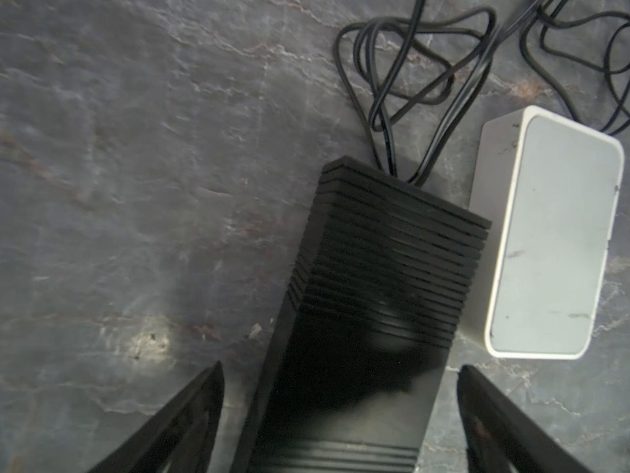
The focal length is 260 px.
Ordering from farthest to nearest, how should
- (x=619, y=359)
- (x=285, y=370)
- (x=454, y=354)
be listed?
1. (x=619, y=359)
2. (x=454, y=354)
3. (x=285, y=370)

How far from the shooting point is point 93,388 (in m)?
0.102

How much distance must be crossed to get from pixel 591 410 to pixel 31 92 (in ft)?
1.051

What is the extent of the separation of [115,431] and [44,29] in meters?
0.130

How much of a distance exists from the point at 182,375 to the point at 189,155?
78mm

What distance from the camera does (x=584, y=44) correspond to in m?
0.137

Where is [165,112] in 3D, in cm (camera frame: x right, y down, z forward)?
(-5.3, -4.1, 9.8)

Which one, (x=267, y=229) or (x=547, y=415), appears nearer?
(x=267, y=229)

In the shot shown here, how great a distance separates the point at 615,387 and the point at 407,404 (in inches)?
7.29

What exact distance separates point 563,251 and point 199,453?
0.164 meters

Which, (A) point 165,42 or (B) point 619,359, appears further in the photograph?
(B) point 619,359

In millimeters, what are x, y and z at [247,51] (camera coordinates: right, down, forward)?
(-25, -66, 102)

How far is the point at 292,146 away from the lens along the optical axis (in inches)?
4.28

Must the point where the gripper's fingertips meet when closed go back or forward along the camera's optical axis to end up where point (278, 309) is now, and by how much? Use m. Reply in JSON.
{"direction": "forward", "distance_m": 0.019}

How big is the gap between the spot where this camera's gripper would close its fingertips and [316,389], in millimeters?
5

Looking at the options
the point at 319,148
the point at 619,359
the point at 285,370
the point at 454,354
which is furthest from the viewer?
the point at 619,359

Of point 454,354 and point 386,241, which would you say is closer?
point 386,241

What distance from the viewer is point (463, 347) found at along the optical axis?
0.137m

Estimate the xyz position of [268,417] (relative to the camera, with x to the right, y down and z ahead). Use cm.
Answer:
(-1.5, 5.6, 9.0)

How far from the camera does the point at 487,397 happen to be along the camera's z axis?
3.09 inches

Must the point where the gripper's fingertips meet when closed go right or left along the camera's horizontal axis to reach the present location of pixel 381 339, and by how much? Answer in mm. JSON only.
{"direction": "right", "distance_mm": 19}

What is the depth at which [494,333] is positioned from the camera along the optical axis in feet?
0.368

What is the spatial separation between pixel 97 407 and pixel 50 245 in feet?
0.185

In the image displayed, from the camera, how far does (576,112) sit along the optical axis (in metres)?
0.134

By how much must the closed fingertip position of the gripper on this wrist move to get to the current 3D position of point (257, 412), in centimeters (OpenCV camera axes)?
(-2.6, 1.0, 0.4)

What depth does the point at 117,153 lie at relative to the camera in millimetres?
97

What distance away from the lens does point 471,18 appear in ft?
0.395
